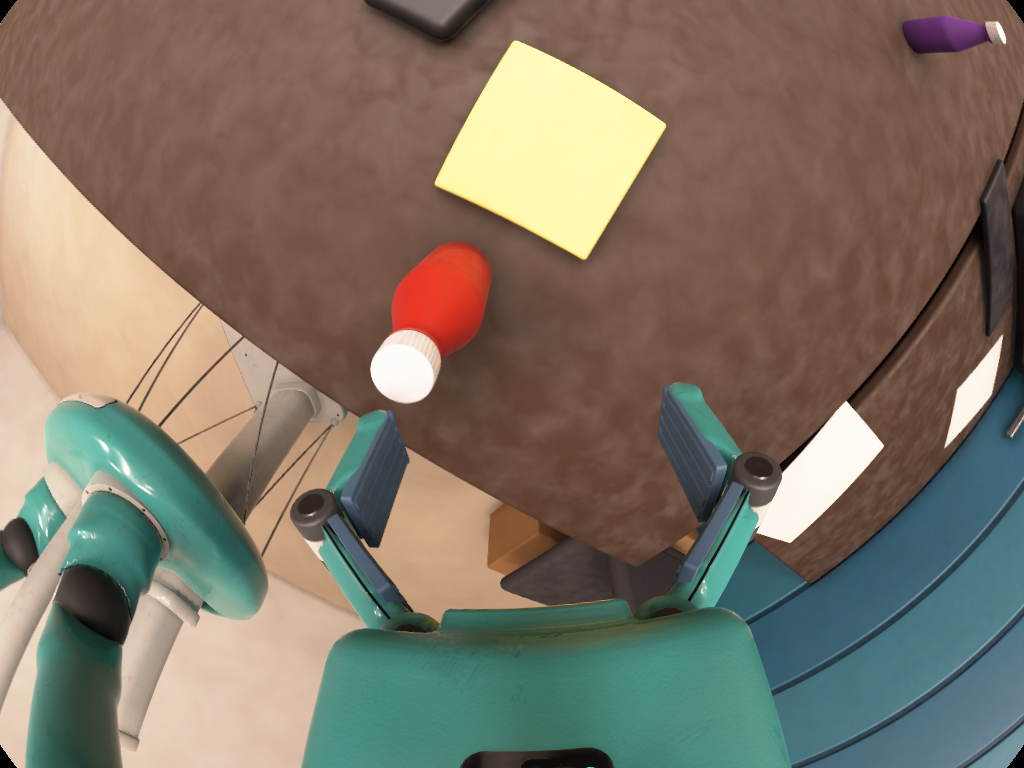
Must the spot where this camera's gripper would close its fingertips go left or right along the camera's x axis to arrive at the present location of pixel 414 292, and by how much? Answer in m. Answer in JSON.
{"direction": "left", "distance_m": 0.057}

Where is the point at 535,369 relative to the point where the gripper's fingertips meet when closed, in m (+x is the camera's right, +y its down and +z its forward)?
(0.015, -0.028, 0.206)

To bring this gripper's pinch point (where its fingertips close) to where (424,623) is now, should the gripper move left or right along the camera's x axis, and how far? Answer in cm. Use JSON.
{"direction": "left", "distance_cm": 2.3}

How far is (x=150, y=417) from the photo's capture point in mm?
1355

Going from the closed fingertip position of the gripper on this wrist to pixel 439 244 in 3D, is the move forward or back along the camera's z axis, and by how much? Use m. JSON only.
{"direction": "forward", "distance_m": 0.149}

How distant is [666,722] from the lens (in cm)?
3.2

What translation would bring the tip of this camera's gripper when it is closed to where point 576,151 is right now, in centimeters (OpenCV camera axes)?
(4.0, -18.2, 9.9)

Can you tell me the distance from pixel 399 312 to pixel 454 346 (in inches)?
1.33

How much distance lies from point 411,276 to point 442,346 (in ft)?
0.176

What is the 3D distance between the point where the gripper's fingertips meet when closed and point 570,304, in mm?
197

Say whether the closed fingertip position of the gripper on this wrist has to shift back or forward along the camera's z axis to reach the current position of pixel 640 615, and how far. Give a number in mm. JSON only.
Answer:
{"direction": "back", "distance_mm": 77}

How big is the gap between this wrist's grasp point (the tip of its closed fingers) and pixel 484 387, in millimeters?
219

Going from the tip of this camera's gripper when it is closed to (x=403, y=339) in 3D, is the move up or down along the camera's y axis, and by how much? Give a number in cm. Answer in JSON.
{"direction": "up", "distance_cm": 3.3}

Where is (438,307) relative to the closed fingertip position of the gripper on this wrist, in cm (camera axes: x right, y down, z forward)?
(-4.3, -5.2, 4.6)

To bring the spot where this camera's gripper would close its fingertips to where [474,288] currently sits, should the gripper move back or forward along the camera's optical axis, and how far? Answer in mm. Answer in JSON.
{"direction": "forward", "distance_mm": 74}

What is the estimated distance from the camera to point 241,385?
1.245m

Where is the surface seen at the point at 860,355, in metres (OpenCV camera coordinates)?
(0.431, -0.035, 0.325)

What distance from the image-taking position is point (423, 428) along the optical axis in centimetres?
37.7

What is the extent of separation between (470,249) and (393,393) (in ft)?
0.498

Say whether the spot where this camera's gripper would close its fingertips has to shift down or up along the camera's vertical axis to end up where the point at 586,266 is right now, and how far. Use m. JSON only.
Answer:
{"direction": "up", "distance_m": 0.110}
